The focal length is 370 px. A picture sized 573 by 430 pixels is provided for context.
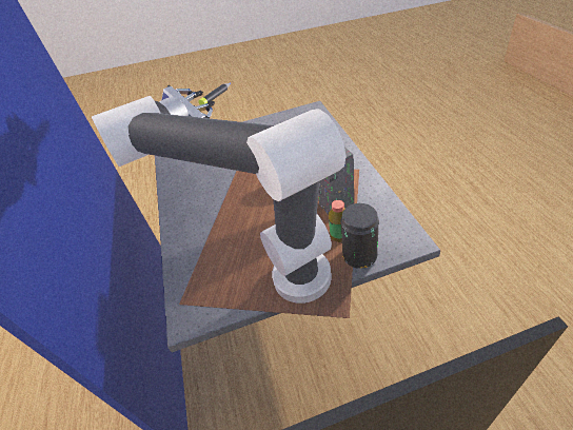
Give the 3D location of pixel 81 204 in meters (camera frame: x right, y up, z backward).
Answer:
(-0.571, 0.028, -1.064)

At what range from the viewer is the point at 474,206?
191.5 centimetres

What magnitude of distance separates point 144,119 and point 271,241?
1.101 feet

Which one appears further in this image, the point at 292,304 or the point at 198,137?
the point at 292,304

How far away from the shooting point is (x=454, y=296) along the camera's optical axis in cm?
157.3

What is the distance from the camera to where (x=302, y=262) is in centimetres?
79.1

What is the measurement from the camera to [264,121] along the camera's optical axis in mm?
1471

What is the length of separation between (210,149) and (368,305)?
120.3 cm

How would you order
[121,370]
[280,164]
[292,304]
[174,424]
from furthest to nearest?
[174,424] > [121,370] > [292,304] > [280,164]

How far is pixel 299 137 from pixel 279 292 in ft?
1.48

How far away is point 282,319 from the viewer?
1.62m

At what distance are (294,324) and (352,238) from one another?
0.87 metres

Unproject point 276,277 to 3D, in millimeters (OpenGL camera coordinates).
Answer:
(-23, -149, -891)

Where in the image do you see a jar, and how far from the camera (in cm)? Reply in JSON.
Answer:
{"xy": [359, 235], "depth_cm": 82.4}

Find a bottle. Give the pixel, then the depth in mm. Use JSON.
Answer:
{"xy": [336, 220], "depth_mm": 929}

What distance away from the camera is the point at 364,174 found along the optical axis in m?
1.17

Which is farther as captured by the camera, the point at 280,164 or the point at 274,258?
the point at 274,258

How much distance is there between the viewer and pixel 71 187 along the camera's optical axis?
1.03 metres

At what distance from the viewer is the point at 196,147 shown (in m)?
0.64
